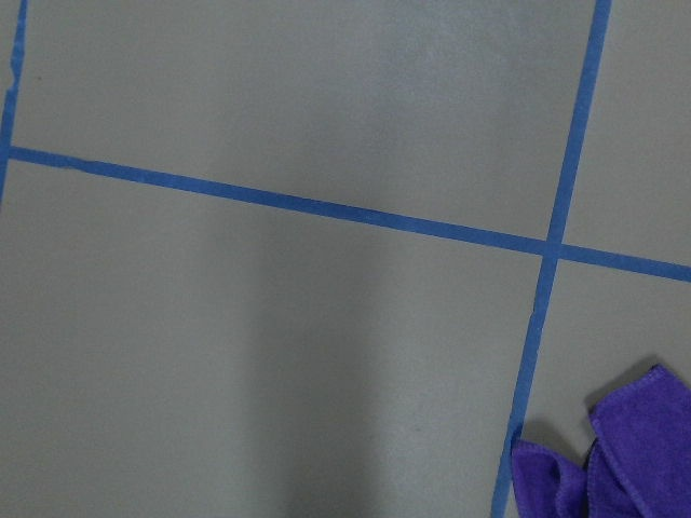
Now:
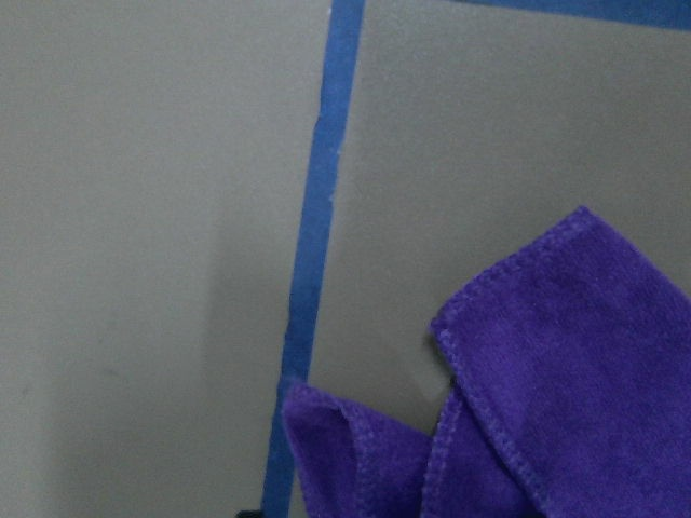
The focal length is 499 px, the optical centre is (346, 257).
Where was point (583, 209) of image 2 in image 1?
[660, 366]
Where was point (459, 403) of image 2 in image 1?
[597, 453]
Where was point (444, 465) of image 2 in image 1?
[594, 484]
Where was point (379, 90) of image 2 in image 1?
[561, 303]
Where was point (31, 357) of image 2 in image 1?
[377, 422]
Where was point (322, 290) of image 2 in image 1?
[529, 395]
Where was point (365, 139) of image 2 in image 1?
[553, 325]
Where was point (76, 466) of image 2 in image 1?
[394, 479]
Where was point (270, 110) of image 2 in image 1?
[508, 309]
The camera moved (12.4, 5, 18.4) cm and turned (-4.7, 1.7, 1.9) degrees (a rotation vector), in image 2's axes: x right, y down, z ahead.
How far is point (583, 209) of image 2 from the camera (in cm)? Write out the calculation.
Same point in image 1: (660, 366)
Lens distortion: small
Corrected for the turn = (660, 366) rotated by (4.7, -1.7, -1.9) degrees = (638, 312)
Disparity in y = 312 - 209 = 103 px
Pixels from centre = 312 - 257 = 55 px
Depth = (focal length * move down - pixels from centre * move ahead) / disparity = (499 * 5 - 55 * 18.4) / 103 = (2495 - 1012) / 103 = 1483 / 103 = 14.4 cm
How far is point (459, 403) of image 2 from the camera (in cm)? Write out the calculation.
Same point in image 1: (597, 453)
Lens distortion: small
Corrected for the turn = (597, 453) rotated by (4.7, -1.7, -1.9) degrees = (578, 397)
Disparity in x = 578 - 459 = 119 px
Pixels from centre = 578 - 346 = 232 px
Depth = (focal length * move right - pixels from centre * move ahead) / disparity = (499 * 12.4 - 232 * 18.4) / 119 = (6187.6 - 4268.8) / 119 = 1918.8 / 119 = 16.1 cm
